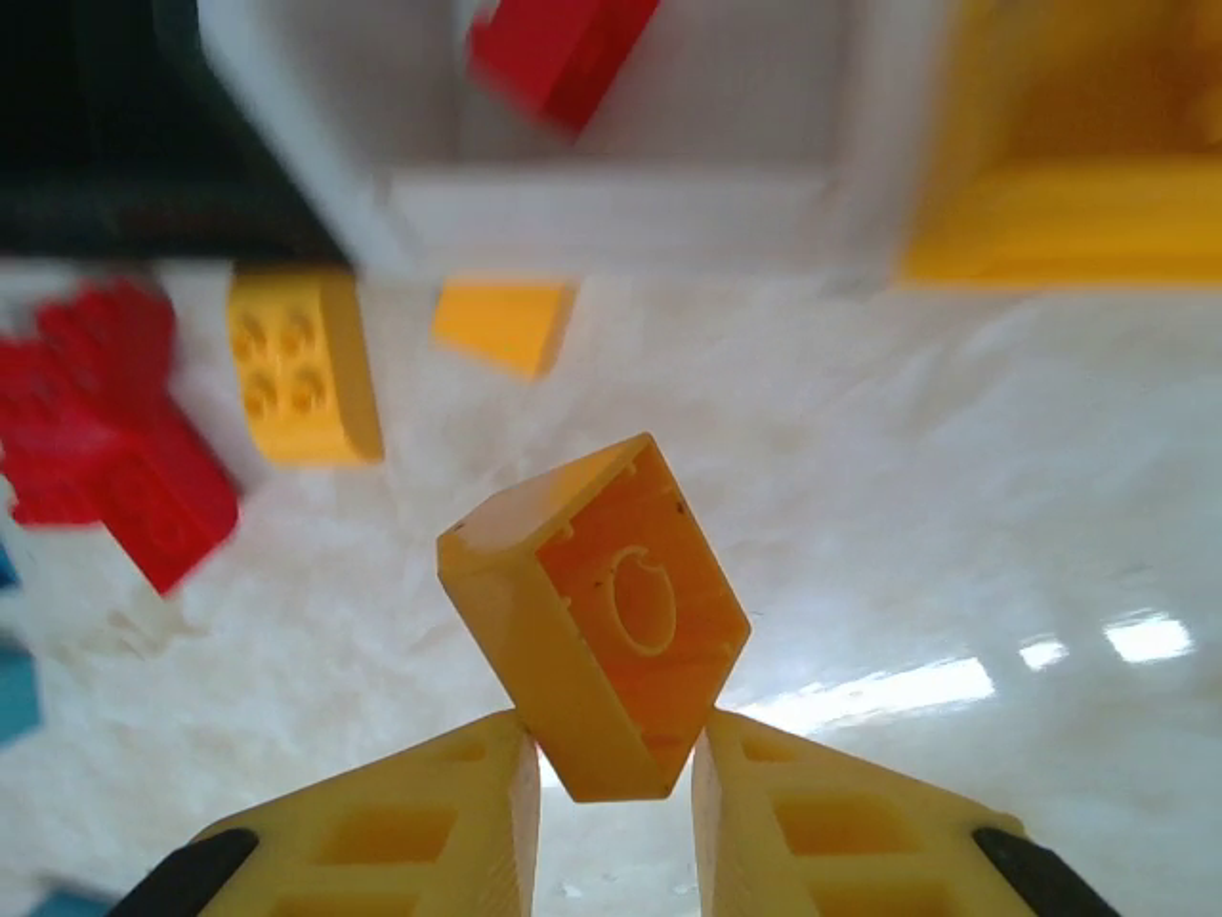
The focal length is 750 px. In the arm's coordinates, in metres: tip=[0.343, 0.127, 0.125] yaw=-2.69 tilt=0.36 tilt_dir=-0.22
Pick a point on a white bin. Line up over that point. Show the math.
White bin: pixel (629, 195)
Spot straight below the gripper: (616, 750)
Offset right in the image ≈ -0.017 m
Offset up in the image ≈ 0.074 m
Image right, in the arm's axes = (cos(yaw), sin(yaw)) = (cos(-2.69), sin(-2.69)) = (-0.900, -0.436)
Image up, in the arm's axes = (-sin(yaw), cos(yaw)) = (0.436, -0.900)
Move = offset right × image right + offset up × image up = -0.017 × (-0.900, -0.436) + 0.074 × (0.436, -0.900) = (0.048, -0.059) m
New position = tip + move = (0.343, 0.127) + (0.048, -0.059) = (0.391, 0.068) m
Length of the move = √(0.048² + (-0.059)²) = 0.076 m
Lined up before moving (within 0.02 m)? 0.076 ≥ 0.02, so no
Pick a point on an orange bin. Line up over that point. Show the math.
Orange bin: pixel (1070, 153)
Spot straight below the gripper: (616, 750)
Offset right in the image ≈ 0.071 m
Offset up in the image ≈ 0.084 m
Image right, in the arm's axes = (cos(yaw), sin(yaw)) = (cos(-2.69), sin(-2.69)) = (-0.900, -0.436)
Image up, in the arm's axes = (-sin(yaw), cos(yaw)) = (0.436, -0.900)
Move = offset right × image right + offset up × image up = 0.071 × (-0.900, -0.436) + 0.084 × (0.436, -0.900) = (-0.027, -0.107) m
New position = tip + move = (0.343, 0.127) + (-0.027, -0.107) = (0.316, 0.020) m
Length of the move = √((-0.027)² + (-0.107)²) = 0.110 m
Lined up before moving (within 0.02 m)? 0.110 ≥ 0.02, so no
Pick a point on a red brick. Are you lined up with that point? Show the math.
Red brick: pixel (564, 50)
Spot straight below the gripper: (616, 750)
Offset right in the image ≈ -0.034 m
Offset up in the image ≈ 0.104 m
Image right, in the arm's axes = (cos(yaw), sin(yaw)) = (cos(-2.69), sin(-2.69)) = (-0.900, -0.436)
Image up, in the arm's axes = (-sin(yaw), cos(yaw)) = (0.436, -0.900)
Move = offset right × image right + offset up × image up = -0.034 × (-0.900, -0.436) + 0.104 × (0.436, -0.900) = (0.076, -0.079) m
New position = tip + move = (0.343, 0.127) + (0.076, -0.079) = (0.419, 0.048) m
Length of the move = √(0.076² + (-0.079)²) = 0.110 m
Lined up (within 0.02 m)? 0.110 ≥ 0.02, so no
